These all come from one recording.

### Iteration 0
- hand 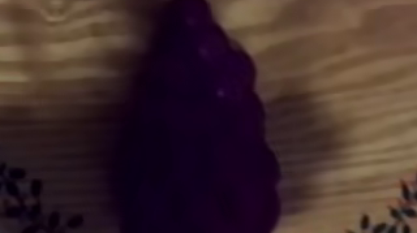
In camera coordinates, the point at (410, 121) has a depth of 23 centimeters.
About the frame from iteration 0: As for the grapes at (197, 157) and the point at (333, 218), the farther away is the point at (333, 218).

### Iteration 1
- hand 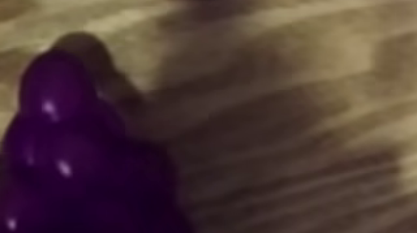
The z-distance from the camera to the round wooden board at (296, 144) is 14 centimeters.
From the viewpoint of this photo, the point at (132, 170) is 10 centimeters away.
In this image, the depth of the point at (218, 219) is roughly 14 centimeters.
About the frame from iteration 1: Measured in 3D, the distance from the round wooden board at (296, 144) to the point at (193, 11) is 5 centimeters.

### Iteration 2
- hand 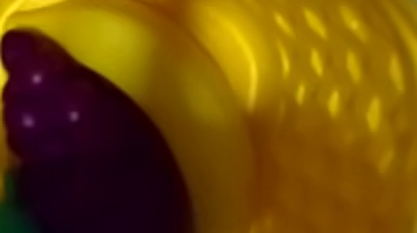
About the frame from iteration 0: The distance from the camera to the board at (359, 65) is 23 centimeters.
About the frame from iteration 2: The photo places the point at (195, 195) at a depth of 20 centimeters.
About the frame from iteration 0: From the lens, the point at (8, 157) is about 20 centimeters away.
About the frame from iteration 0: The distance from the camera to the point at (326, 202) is 23 centimeters.
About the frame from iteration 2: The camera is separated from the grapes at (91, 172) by 18 centimeters.
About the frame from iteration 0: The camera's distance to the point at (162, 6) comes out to 21 centimeters.
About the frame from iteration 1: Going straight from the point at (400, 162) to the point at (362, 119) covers 2 centimeters.
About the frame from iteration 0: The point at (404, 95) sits 23 centimeters from the camera.
